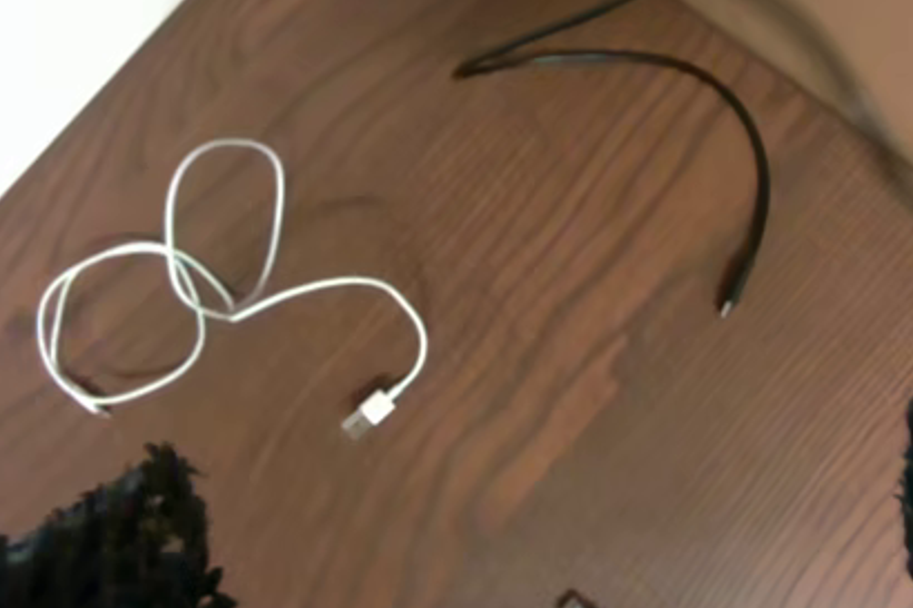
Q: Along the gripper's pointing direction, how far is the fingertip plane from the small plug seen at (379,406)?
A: The approach-axis offset between the TCP and the small plug seen at (379,406) is 23 centimetres.
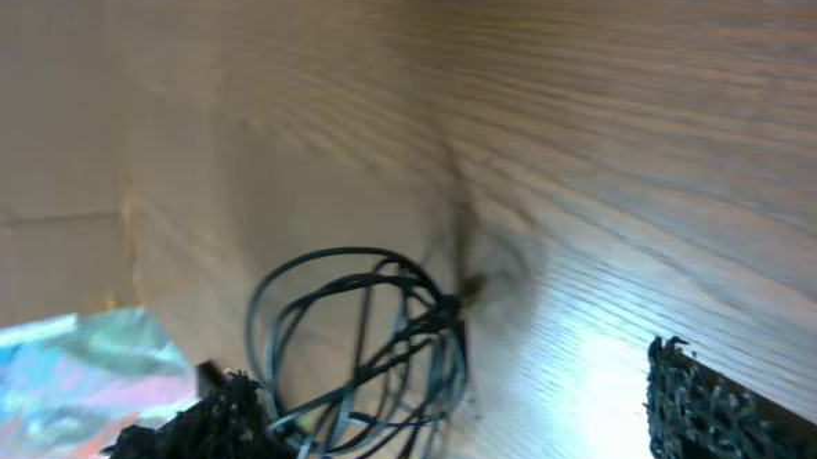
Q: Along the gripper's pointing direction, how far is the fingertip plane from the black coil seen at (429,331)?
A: The approach-axis offset between the TCP and the black coil seen at (429,331) is 20 centimetres.
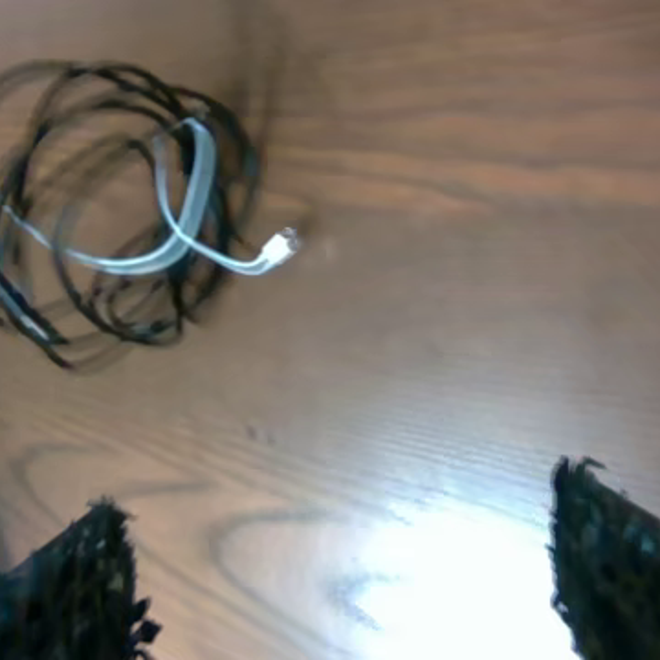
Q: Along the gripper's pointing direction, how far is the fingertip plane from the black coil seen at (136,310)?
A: The approach-axis offset between the TCP and the black coil seen at (136,310) is 32 centimetres.
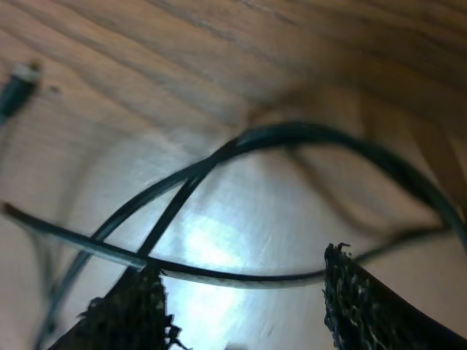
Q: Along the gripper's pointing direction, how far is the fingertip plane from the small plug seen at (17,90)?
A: The approach-axis offset between the TCP and the small plug seen at (17,90) is 9 centimetres.
